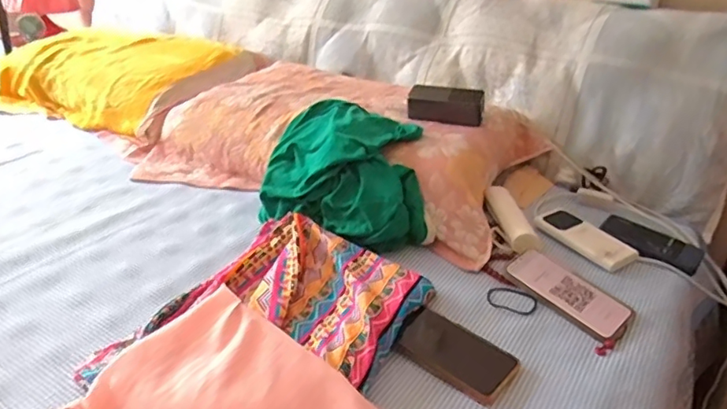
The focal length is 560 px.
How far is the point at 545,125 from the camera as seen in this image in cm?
106.4

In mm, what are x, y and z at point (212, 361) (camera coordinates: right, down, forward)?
(-149, 155, 557)

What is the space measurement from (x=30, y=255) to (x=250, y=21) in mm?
864

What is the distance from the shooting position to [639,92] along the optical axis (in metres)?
0.995

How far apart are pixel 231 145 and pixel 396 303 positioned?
0.501 metres

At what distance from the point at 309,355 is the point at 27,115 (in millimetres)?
1035

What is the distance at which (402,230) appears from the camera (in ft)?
2.611

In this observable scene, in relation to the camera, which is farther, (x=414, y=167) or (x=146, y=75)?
(x=146, y=75)

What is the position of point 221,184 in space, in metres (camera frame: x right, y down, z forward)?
(-0.251, -0.036, 0.992)

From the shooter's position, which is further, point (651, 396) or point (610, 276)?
point (610, 276)

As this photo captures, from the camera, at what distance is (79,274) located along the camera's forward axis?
74.0cm

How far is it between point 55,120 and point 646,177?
4.004 ft

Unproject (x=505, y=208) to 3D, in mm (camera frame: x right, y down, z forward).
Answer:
(224, 5, 871)

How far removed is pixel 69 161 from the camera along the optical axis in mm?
1076

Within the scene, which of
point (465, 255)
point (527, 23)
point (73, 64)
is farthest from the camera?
point (73, 64)

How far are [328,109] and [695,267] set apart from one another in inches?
24.64

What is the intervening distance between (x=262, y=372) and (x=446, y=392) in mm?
200

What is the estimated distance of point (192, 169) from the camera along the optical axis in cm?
103.7

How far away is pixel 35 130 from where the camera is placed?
118.7cm

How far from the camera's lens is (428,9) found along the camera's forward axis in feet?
3.953

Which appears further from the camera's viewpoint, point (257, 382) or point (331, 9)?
point (331, 9)

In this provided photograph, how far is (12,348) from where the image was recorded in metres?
0.625

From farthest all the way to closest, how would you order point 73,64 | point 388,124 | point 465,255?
point 73,64
point 388,124
point 465,255
